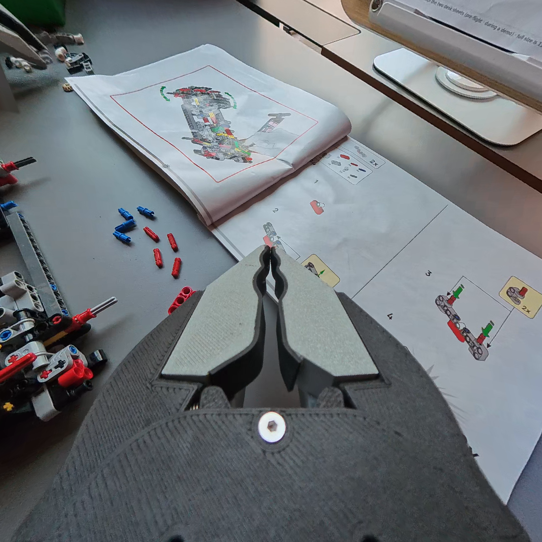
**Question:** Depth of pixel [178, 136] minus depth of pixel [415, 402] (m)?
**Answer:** 0.166 m

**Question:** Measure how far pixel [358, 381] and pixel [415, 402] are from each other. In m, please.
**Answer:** 0.014 m

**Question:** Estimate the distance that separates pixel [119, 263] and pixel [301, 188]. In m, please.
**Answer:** 0.170 m

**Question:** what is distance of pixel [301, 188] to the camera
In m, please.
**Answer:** 0.219 m

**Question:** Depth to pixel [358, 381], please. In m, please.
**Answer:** 0.064 m

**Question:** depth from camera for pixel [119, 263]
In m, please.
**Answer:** 0.178 m

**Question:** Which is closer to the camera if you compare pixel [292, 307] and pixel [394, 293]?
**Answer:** Pixel [292, 307]

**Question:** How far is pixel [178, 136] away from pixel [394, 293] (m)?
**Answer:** 0.245 m

